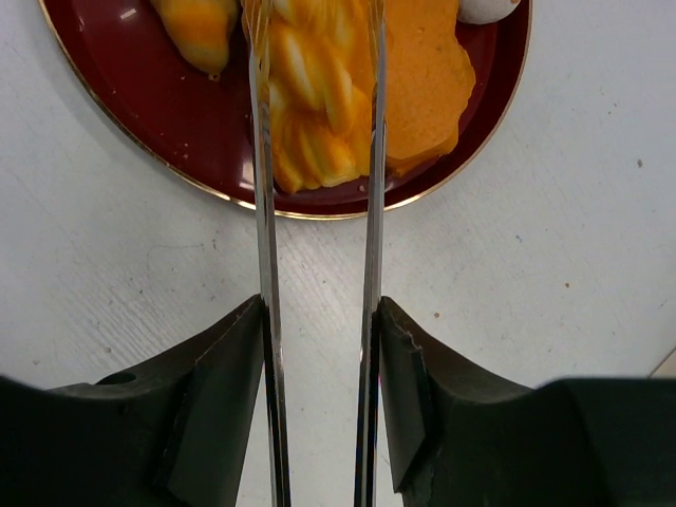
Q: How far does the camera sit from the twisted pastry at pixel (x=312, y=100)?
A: 8.7 inches
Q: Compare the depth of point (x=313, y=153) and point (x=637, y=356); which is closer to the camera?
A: point (x=313, y=153)
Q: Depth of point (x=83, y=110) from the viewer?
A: 9.2 inches
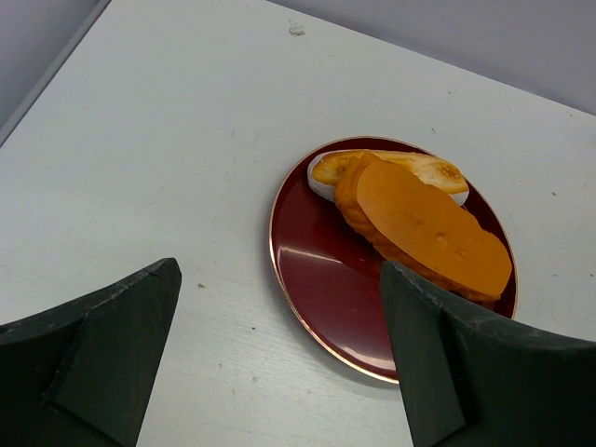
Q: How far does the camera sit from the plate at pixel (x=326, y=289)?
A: 15.4 inches
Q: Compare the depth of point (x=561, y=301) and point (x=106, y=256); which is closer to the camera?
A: point (x=106, y=256)
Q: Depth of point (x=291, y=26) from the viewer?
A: 22.9 inches
